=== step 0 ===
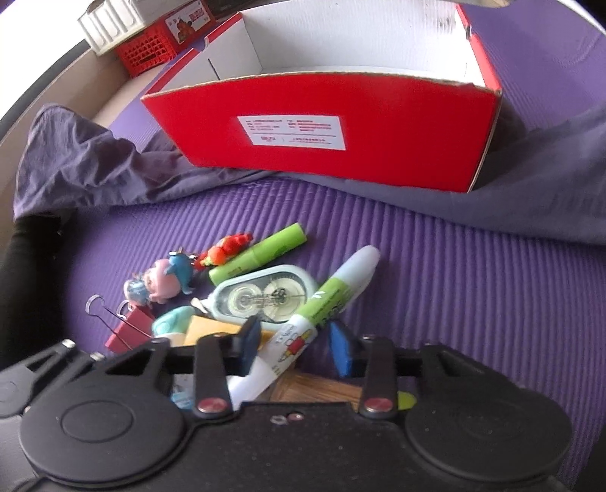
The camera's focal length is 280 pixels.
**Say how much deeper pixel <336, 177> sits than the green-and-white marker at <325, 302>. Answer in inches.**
3.1

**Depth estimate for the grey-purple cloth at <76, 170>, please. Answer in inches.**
10.4

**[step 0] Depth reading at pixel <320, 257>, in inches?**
8.5

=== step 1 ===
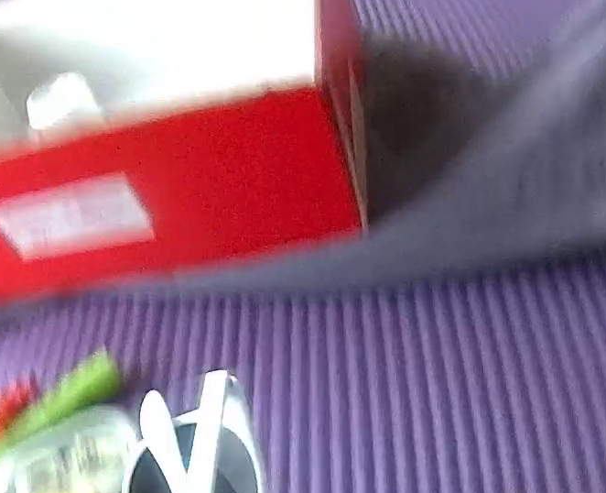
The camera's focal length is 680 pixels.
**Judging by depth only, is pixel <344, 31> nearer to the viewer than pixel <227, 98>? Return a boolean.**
False

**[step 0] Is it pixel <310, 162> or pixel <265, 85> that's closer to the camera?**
pixel <265, 85>

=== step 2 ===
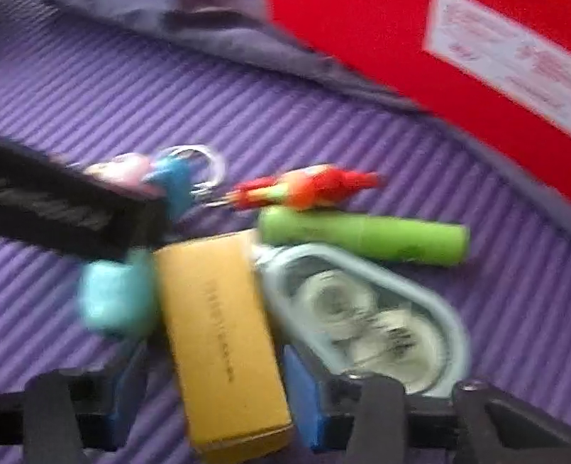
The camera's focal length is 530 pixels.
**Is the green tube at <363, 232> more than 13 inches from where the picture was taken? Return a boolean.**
False

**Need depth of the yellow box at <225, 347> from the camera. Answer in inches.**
5.3

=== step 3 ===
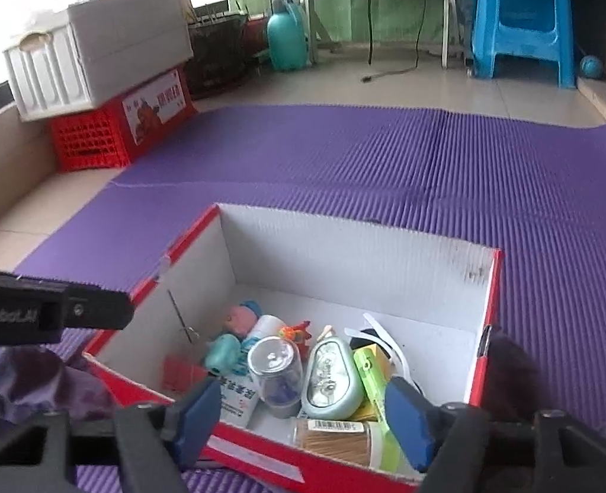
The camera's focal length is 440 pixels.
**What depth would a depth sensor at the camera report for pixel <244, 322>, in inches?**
16.2

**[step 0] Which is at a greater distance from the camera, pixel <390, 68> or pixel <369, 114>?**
pixel <390, 68>

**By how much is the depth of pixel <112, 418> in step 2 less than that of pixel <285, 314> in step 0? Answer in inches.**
3.8

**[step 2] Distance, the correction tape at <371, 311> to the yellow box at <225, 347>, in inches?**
2.7

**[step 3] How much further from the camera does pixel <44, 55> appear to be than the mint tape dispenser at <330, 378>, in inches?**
16.3

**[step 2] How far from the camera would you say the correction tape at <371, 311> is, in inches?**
7.4

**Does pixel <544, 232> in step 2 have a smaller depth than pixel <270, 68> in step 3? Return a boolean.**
True

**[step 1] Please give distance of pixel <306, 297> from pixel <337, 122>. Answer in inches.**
3.7

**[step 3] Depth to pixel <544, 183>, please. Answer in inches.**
25.9

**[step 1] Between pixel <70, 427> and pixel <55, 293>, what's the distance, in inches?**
4.1

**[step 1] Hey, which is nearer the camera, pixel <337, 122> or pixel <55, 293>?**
pixel <337, 122>

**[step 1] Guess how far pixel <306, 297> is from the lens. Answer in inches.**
13.2

